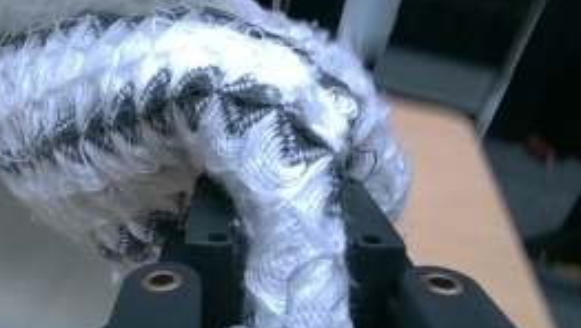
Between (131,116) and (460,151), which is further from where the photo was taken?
(460,151)

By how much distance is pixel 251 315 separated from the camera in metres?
0.08

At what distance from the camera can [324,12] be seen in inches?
69.29

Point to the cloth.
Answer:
(165, 114)

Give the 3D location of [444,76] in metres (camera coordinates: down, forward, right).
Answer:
(-0.289, 1.693, 0.506)

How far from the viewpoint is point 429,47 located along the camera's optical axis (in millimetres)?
1720

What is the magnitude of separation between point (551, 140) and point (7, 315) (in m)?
2.14

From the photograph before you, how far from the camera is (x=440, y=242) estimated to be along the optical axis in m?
0.34

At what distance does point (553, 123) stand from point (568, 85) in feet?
0.51

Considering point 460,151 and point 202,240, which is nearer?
point 202,240

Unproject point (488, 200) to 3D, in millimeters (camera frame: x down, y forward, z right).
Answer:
(30, 399, 155)

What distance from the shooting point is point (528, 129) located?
2019 millimetres

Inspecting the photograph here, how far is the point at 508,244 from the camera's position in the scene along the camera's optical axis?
352mm

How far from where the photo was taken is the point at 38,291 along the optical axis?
0.23 meters

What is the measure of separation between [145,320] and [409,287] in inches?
1.55

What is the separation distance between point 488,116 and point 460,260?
1.47 meters

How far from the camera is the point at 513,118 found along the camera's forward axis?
78.86 inches

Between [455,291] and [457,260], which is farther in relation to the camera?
[457,260]
